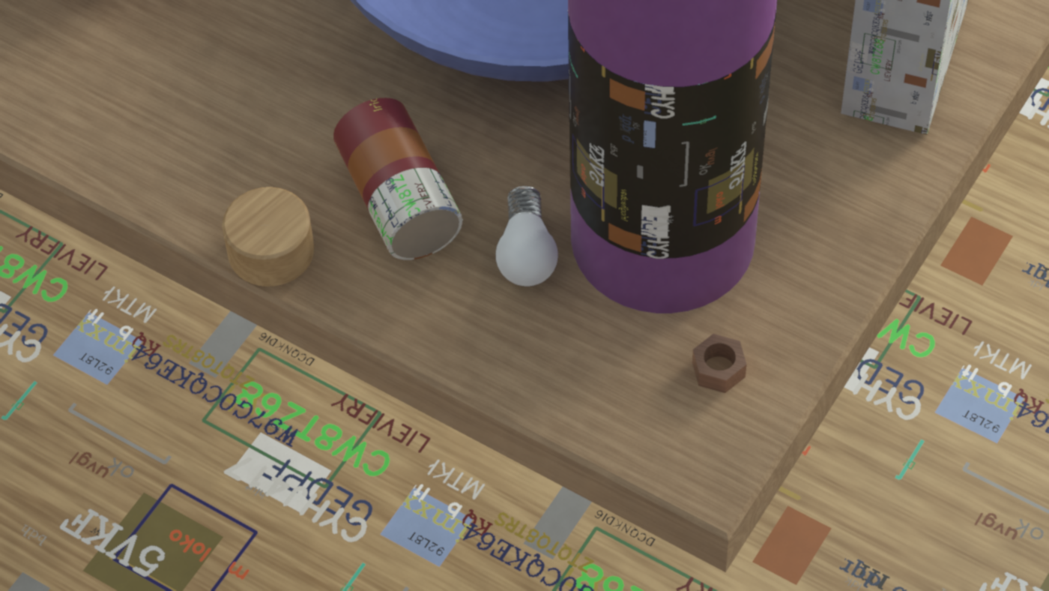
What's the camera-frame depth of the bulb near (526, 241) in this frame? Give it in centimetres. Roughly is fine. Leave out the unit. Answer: 107
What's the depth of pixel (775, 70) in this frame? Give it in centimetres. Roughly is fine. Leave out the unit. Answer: 114
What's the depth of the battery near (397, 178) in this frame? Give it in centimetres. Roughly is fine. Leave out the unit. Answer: 108
